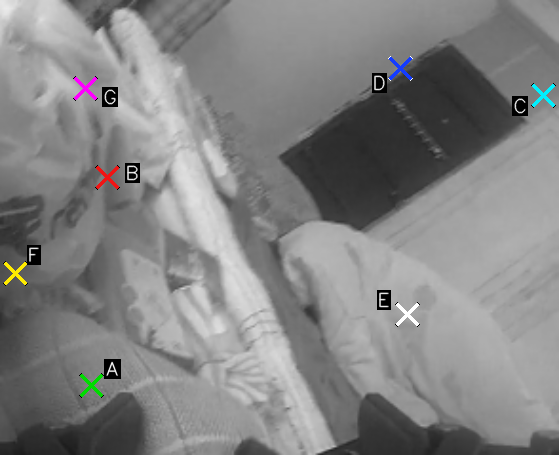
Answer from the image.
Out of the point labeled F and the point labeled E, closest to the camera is the point labeled F.
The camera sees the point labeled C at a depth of 263 centimeters.
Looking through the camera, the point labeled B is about 35 centimeters away.
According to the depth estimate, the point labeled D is 298 centimeters from the camera.
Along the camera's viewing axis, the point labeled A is 15 centimeters out.
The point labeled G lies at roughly 25 centimeters from the camera.
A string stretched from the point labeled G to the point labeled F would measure 12 centimeters.
